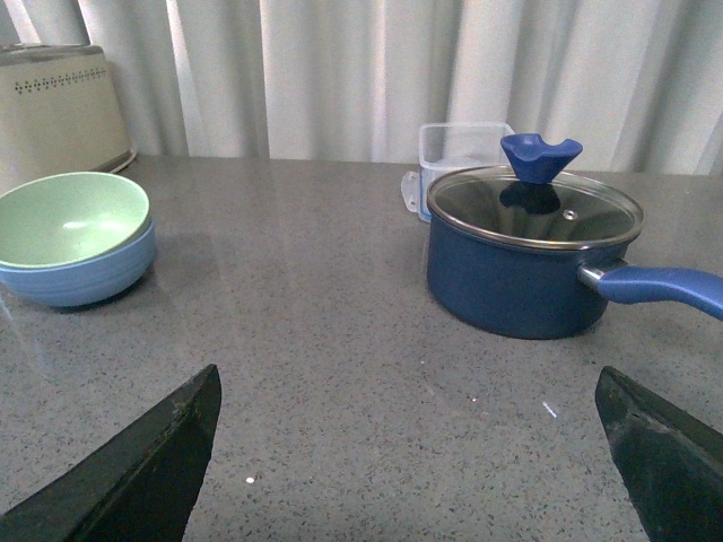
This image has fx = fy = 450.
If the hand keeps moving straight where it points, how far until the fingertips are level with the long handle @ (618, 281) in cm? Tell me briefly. Approximately 16.9 cm.
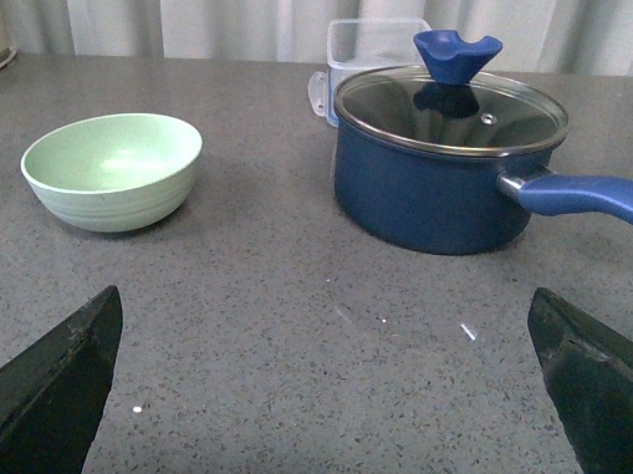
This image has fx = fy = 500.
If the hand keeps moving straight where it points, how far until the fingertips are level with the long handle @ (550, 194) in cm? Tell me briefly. Approximately 16.9 cm.
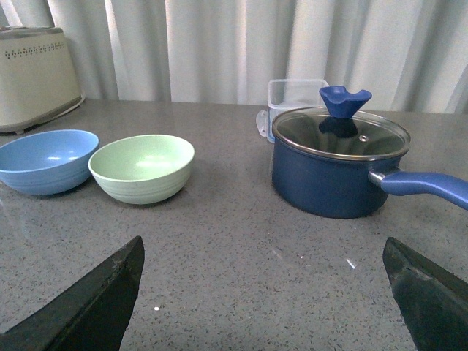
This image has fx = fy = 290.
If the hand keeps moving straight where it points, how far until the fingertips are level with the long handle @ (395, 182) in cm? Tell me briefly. Approximately 17.2 cm.
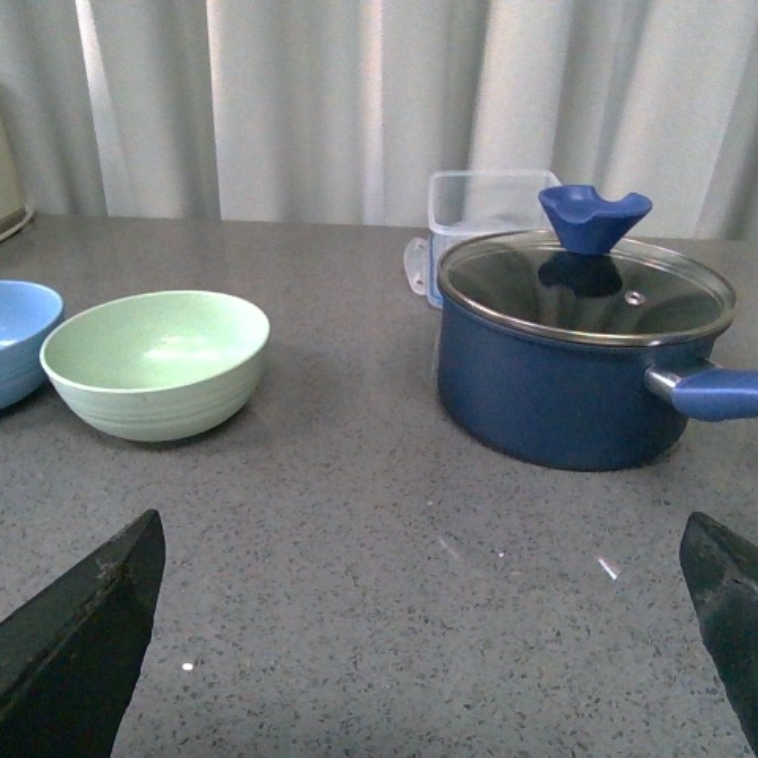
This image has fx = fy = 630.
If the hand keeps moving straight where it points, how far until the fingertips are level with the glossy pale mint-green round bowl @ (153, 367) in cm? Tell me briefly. Approximately 30.7 cm.
